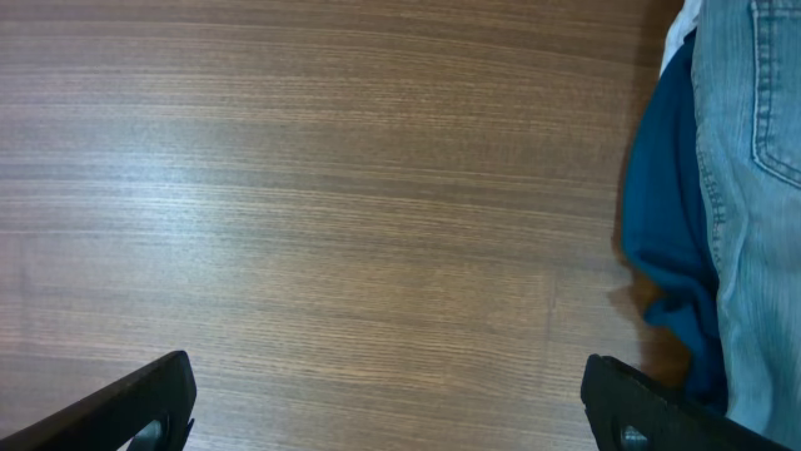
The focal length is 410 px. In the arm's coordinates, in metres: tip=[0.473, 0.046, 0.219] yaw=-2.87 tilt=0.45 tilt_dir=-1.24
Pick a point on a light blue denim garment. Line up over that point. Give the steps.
Light blue denim garment: at (751, 176)
Where the gripper would land: (405, 276)
Gap right in the picture ≈ 0.232 m
Gap up in the picture ≈ 0.075 m
Picture right, in the arm's axes = (cos(yaw), sin(yaw)) = (cos(-2.87), sin(-2.87)) = (-0.963, -0.268)
Picture up, in the arm's axes = (-sin(yaw), cos(yaw)) = (0.268, -0.963)
Move = gap right * picture right + gap up * picture up = 0.232 * (-0.963, -0.268) + 0.075 * (0.268, -0.963) = (-0.203, -0.134) m
Target = tip + move = (0.473, 0.046) + (-0.203, -0.134) = (0.270, -0.088) m
Length of the move = sqrt((-0.203)^2 + (-0.134)^2) = 0.243 m
Lined up before the move (within 0.02 m)? 0.243 >= 0.02, so no
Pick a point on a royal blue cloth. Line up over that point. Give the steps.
Royal blue cloth: at (671, 238)
Where the gripper would land: (405, 276)
Gap right in the picture ≈ 0.194 m
Gap up in the picture ≈ 0.032 m
Picture right, in the arm's axes = (cos(yaw), sin(yaw)) = (cos(-2.87), sin(-2.87)) = (-0.963, -0.268)
Picture up, in the arm's axes = (-sin(yaw), cos(yaw)) = (0.268, -0.963)
Move = gap right * picture right + gap up * picture up = 0.194 * (-0.963, -0.268) + 0.032 * (0.268, -0.963) = (-0.178, -0.083) m
Target = tip + move = (0.473, 0.046) + (-0.178, -0.083) = (0.295, -0.037) m
Length of the move = sqrt((-0.178)^2 + (-0.083)^2) = 0.196 m
Lined up before the move (within 0.02 m)? 0.196 >= 0.02, so no
